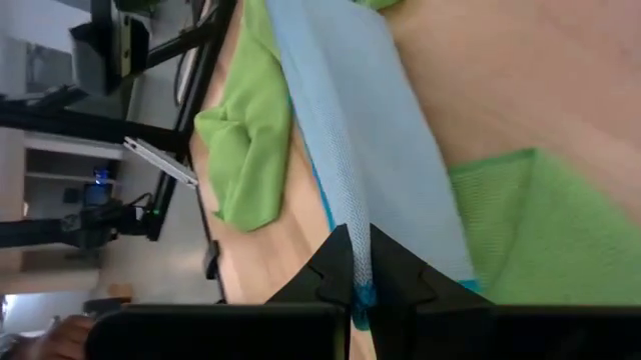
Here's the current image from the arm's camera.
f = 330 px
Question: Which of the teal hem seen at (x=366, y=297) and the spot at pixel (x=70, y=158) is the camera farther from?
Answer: The spot at pixel (x=70, y=158).

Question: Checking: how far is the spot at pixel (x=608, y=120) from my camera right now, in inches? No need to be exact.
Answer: About 5 in.

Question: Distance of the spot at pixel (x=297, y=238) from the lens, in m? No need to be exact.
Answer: About 0.30 m.

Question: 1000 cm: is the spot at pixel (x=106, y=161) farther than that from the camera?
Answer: No.

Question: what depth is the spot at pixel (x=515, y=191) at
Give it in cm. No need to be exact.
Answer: About 16 cm.

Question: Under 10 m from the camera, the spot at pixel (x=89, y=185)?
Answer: Yes.

